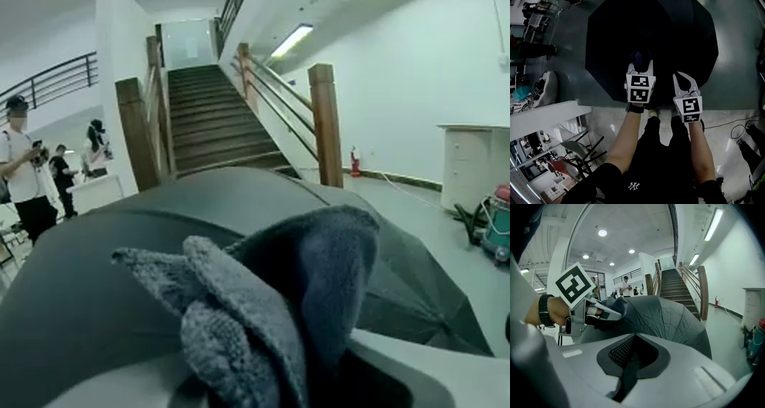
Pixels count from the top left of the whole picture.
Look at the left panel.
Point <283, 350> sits 0.07 m from the camera.
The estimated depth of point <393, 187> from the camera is 2.31 m.
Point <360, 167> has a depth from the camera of 3.02 m.
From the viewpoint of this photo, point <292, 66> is 3.96 m away.
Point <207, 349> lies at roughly 0.07 m from the camera.
